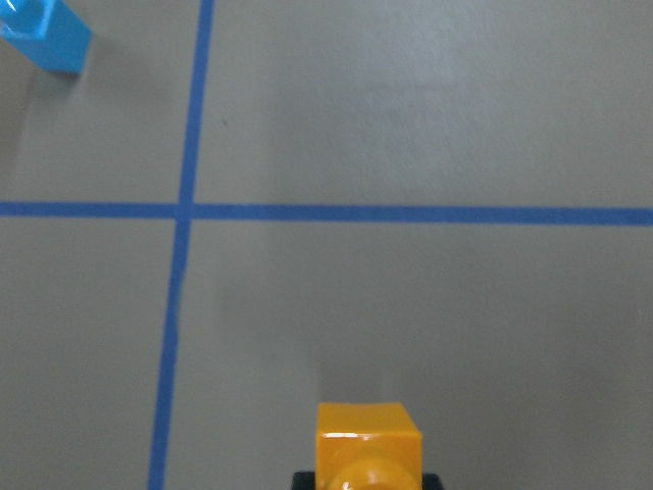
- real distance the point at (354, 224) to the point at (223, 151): 9 cm.
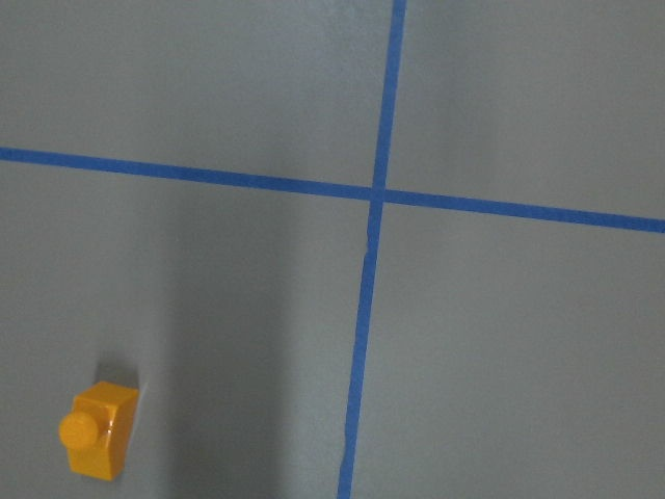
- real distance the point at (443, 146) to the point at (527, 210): 8 cm.
